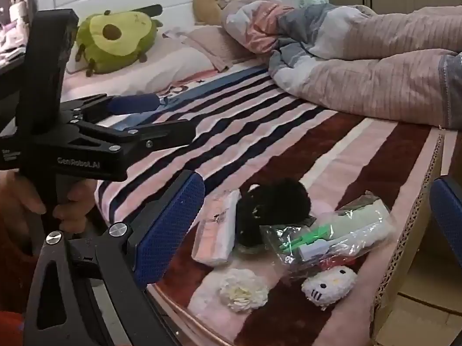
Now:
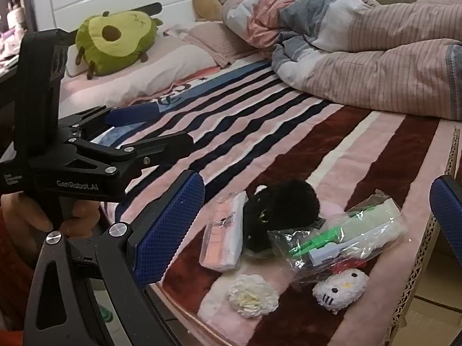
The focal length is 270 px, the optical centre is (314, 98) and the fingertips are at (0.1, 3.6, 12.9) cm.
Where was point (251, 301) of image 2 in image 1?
[241, 295]
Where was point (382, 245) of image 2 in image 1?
[370, 244]
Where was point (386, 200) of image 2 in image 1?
[376, 201]
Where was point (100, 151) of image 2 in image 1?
[103, 132]
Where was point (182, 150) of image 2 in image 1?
[185, 137]
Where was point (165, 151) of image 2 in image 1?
[168, 136]
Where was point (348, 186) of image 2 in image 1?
[340, 187]
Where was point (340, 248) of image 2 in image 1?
[329, 244]
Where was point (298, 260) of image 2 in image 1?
[289, 255]
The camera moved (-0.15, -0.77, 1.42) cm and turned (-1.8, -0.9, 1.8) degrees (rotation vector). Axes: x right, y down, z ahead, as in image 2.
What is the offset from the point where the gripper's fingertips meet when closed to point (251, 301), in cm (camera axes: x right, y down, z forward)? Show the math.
Same point in image 1: (241, 295)
Lens distortion: too large to triangulate
Depth ≈ 21.1 cm
Right of the camera ≈ -6.4 cm
Down from the camera ≈ 20.7 cm
Offset = (right, down, depth) - fingertips = (-6.4, 20.7, 21.1) - (0.1, 3.6, 12.9) = (-6.5, 17.1, 8.2) cm
Would the fingertips close on that exact spot? no
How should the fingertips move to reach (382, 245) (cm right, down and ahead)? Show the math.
Same point in image 1: (370, 244)
Lens distortion: too large to triangulate
Depth ≈ 25.0 cm
Right of the camera ≈ 7.2 cm
Down from the camera ≈ 15.7 cm
Offset = (right, down, depth) - fingertips = (7.2, 15.7, 25.0) - (0.1, 3.6, 12.9) = (7.1, 12.1, 12.1) cm
Would the fingertips close on that exact spot? no
